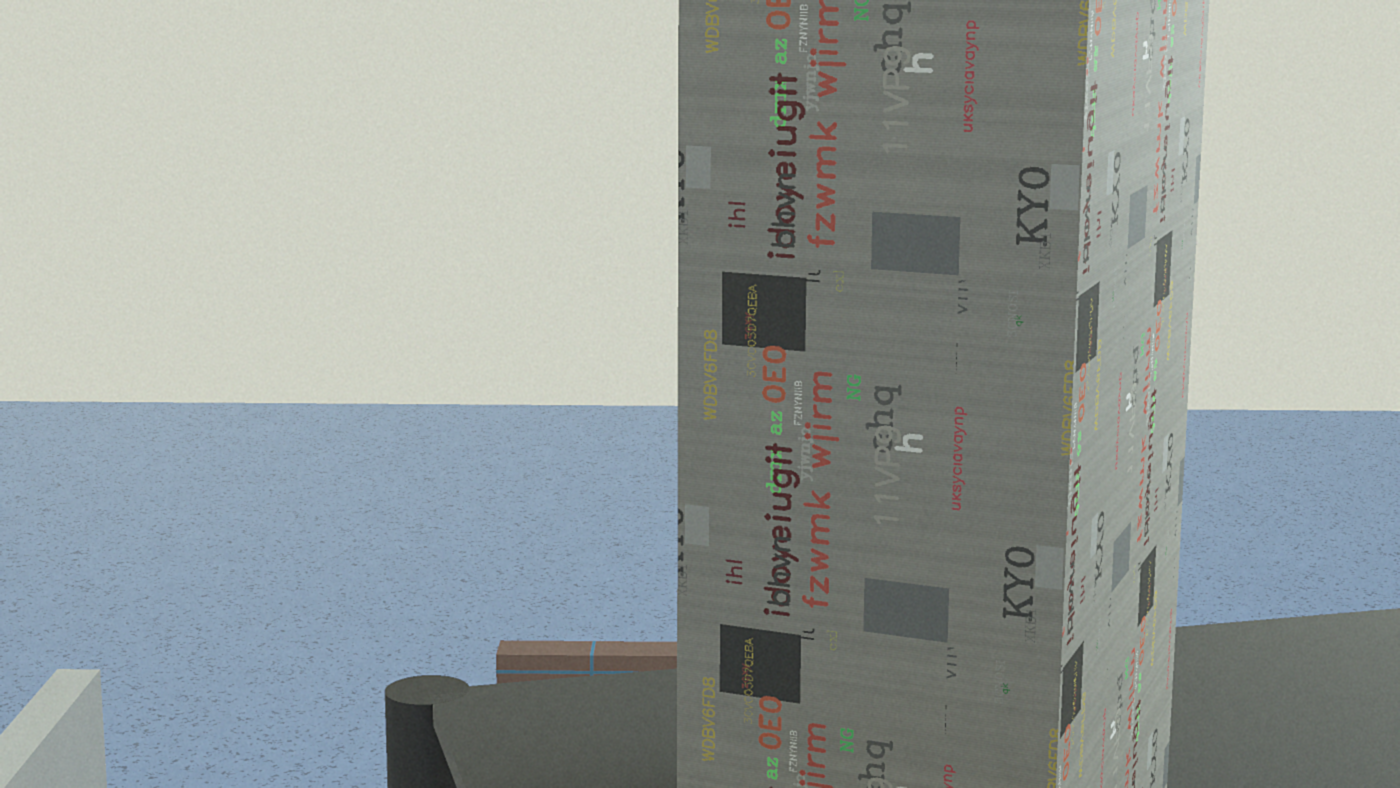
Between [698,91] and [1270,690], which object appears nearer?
[698,91]

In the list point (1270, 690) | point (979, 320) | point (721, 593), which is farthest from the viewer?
point (1270, 690)

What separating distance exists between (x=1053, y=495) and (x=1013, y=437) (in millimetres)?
11

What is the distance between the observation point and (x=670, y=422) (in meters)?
4.731

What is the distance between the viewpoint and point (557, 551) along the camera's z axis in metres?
3.804

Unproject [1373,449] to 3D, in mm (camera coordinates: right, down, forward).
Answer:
(1375, 113, 4526)

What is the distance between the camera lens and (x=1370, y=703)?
1.665 ft

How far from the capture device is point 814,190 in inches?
13.58

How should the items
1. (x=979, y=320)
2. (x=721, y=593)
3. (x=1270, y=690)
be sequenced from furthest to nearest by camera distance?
(x=1270, y=690) > (x=721, y=593) > (x=979, y=320)

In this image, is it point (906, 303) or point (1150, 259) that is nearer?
point (906, 303)

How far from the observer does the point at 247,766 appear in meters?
2.866

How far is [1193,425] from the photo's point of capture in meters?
4.724

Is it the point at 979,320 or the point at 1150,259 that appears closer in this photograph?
the point at 979,320

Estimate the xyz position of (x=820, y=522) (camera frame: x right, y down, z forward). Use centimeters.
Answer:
(1.9, 2.1, 35.6)

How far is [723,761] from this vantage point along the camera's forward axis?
1.220 ft

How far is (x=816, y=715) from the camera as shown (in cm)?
36.3

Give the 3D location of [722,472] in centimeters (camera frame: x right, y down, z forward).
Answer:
(0.4, 1.3, 36.1)

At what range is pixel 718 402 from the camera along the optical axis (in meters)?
0.359

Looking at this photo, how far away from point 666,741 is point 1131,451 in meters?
0.145

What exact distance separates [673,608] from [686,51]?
10.433 feet

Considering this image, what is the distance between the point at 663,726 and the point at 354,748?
250.8cm

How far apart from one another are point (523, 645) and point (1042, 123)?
2.377ft

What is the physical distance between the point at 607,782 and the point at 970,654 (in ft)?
0.434
